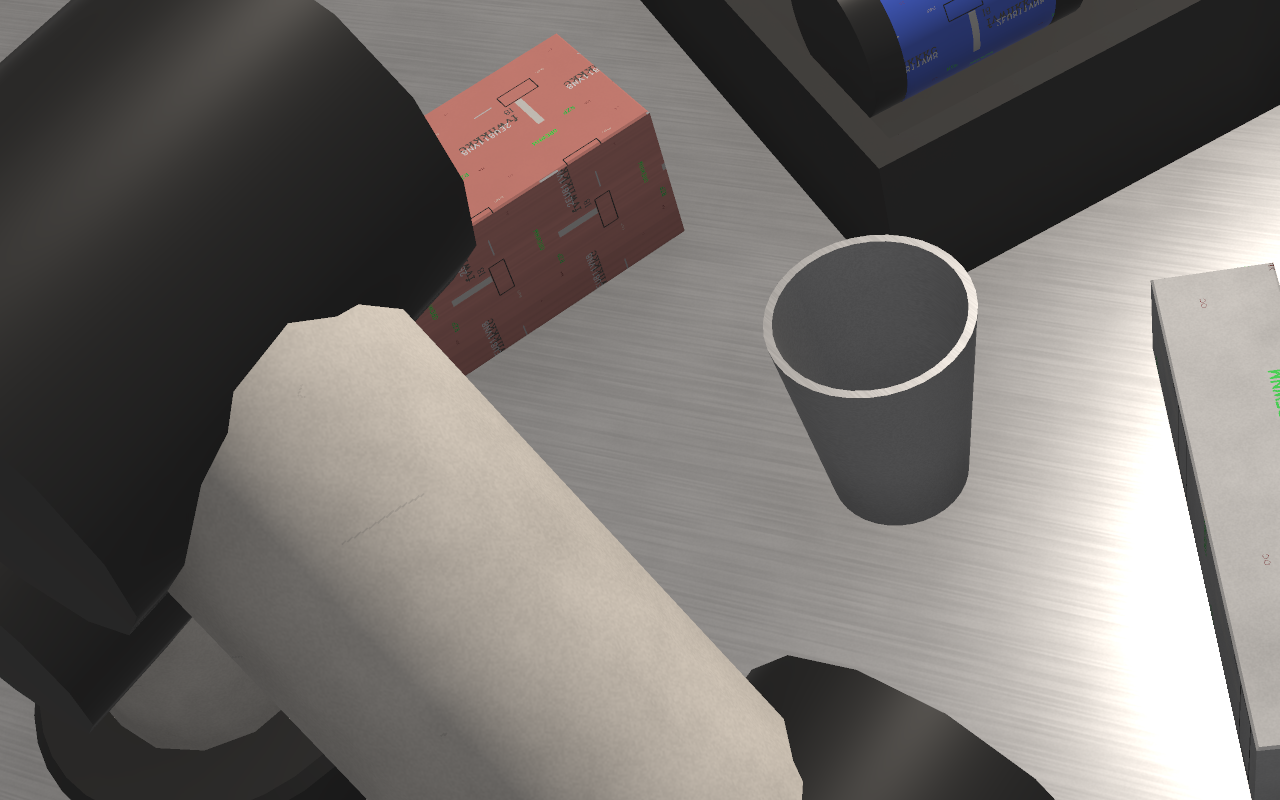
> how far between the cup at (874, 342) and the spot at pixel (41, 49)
Looks like 35.3 centimetres.
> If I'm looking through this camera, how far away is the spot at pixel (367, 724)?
Approximately 40.1 centimetres.
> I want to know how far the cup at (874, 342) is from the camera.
Roughly 68.0 centimetres.
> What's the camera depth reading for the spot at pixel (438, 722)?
It's 39.6 centimetres away.
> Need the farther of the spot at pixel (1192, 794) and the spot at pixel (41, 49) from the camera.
The spot at pixel (1192, 794) is farther.
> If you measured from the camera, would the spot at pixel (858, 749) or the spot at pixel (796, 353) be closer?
The nearer one is the spot at pixel (858, 749).
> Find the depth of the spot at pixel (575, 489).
Close to 72.1 centimetres.
